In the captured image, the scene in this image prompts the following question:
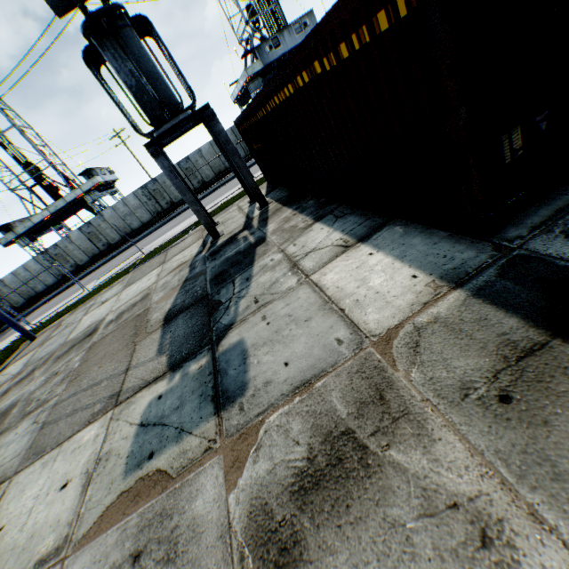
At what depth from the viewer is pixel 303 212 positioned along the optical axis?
7.73 m

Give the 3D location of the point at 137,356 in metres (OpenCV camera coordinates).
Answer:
(-3.13, 1.52, 6.06)

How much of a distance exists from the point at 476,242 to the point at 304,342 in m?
2.47

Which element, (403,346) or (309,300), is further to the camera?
(309,300)

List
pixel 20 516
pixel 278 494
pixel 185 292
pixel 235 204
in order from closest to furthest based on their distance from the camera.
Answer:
pixel 278 494 → pixel 20 516 → pixel 185 292 → pixel 235 204

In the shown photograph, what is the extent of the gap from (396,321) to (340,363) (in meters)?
0.78

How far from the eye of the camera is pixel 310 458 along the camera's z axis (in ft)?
8.20

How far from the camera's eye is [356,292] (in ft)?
13.0

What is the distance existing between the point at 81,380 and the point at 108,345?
1.10 meters

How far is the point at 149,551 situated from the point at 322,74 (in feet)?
21.0

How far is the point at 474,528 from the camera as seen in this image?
1.68 meters

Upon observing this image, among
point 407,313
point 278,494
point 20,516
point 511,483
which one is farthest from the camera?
point 20,516

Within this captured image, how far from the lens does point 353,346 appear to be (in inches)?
127

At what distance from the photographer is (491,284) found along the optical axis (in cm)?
293

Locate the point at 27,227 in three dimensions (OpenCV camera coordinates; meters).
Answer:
(-29.43, -6.56, 32.53)

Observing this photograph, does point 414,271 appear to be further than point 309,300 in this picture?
No

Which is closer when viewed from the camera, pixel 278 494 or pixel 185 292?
pixel 278 494

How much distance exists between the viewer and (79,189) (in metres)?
32.6

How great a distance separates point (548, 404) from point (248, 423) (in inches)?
103

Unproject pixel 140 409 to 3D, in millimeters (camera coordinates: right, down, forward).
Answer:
(-2240, 1948, 4438)

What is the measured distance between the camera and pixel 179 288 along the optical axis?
8203mm

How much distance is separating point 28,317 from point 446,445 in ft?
102

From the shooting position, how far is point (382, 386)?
8.77 ft
